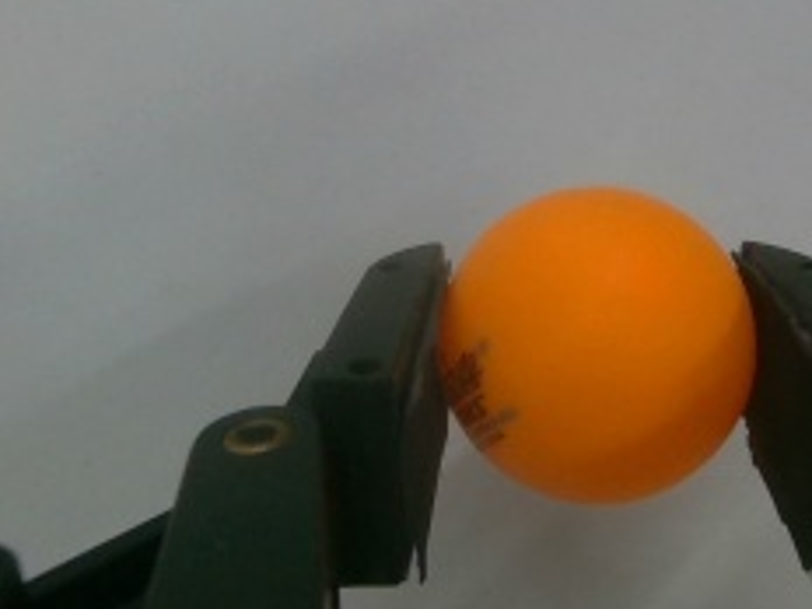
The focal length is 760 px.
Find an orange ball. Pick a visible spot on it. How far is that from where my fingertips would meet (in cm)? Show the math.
Where the fingertips would meet: at (583, 310), depth ≈ 11.4 cm
Orange ball: at (596, 327), depth ≈ 7.0 cm
Ahead = object depth − fingertip depth = 7.0 − 11.4 = -4.4 cm
Right of the fingertips ≈ -0.2 cm
Down from the fingertips ≈ -0.1 cm
Straight-line distance = √(ahead² + right² + down²) = √((-4.4)² + (-0.2)² + (-0.1)²) = 4.4 cm
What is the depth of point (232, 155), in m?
0.168
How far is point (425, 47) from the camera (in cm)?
19.2
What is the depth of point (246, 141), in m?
0.170
